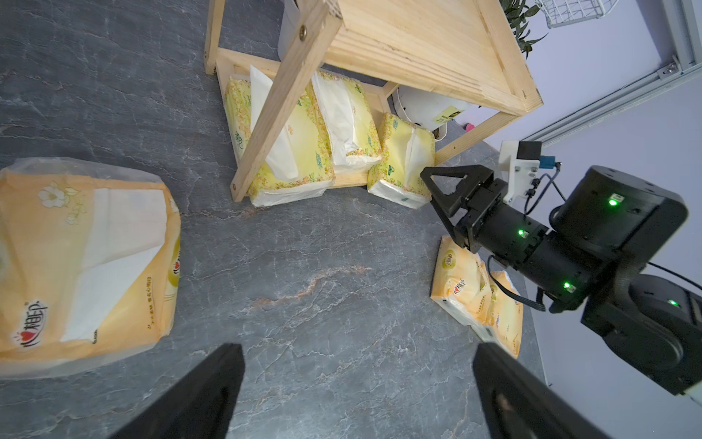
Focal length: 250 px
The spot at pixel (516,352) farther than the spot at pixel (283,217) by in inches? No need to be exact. 6 inches
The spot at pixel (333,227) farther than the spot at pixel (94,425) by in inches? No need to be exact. 7 inches
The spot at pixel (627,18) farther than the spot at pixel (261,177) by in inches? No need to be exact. 9 inches
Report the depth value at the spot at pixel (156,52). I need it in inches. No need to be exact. 11 inches
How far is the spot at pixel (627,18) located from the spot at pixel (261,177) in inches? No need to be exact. 29 inches
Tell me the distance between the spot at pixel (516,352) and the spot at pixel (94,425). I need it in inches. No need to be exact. 23 inches
